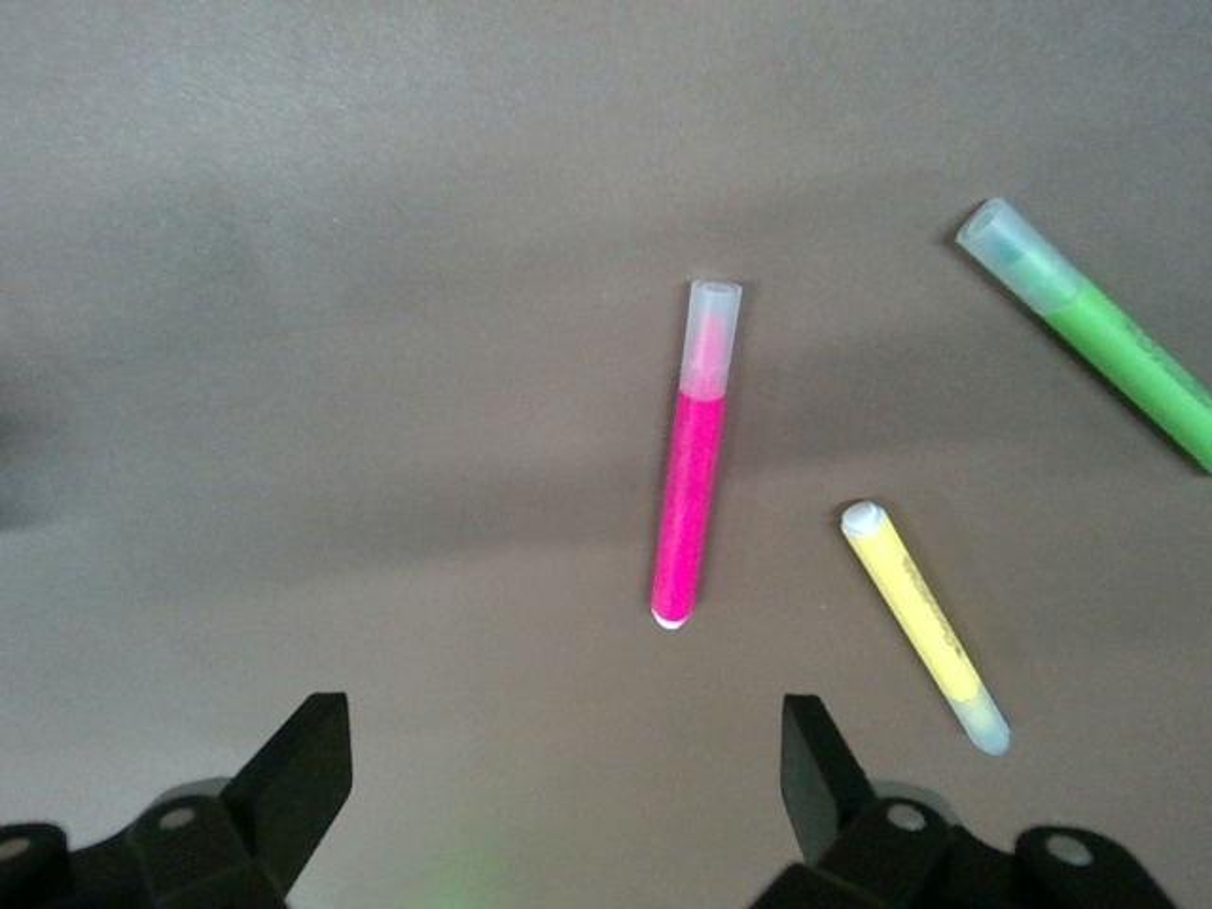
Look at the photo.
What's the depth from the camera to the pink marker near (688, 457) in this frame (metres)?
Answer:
The pink marker near (688, 457) sits about 0.248 m away.
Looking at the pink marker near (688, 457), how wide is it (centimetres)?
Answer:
Roughly 1.6 cm.
